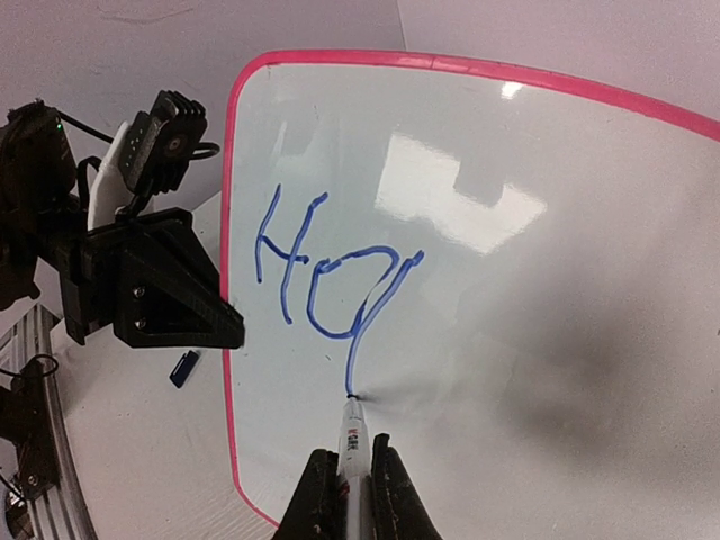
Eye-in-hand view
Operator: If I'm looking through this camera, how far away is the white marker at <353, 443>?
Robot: Somewhere near 9.4 centimetres.
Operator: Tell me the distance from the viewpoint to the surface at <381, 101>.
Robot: Its depth is about 12.6 centimetres.
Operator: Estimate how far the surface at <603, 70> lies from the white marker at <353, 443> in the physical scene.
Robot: That's roughly 47.5 centimetres.
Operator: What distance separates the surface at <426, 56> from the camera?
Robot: That's 11.2 centimetres.
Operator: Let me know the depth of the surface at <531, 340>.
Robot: Roughly 12.2 centimetres from the viewpoint.
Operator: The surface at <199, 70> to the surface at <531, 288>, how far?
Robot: Approximately 49.2 centimetres.
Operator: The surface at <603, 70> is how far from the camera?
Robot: The surface at <603, 70> sits about 34.5 centimetres away.
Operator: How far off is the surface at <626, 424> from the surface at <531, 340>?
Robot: ~5.1 centimetres
